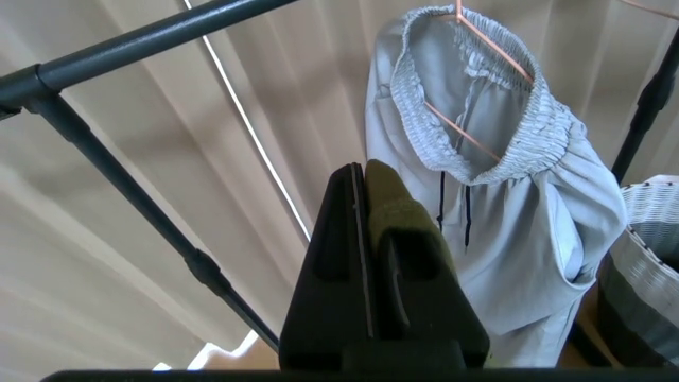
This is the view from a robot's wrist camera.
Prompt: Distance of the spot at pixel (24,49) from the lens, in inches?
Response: 17 inches

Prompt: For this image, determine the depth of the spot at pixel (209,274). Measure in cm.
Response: 46 centimetres

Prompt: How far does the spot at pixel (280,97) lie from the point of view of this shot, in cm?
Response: 58 centimetres

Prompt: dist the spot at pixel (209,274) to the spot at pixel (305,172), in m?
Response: 0.30 metres

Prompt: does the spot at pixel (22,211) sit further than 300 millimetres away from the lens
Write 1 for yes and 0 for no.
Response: 1

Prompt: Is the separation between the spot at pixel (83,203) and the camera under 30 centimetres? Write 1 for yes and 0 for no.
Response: 0

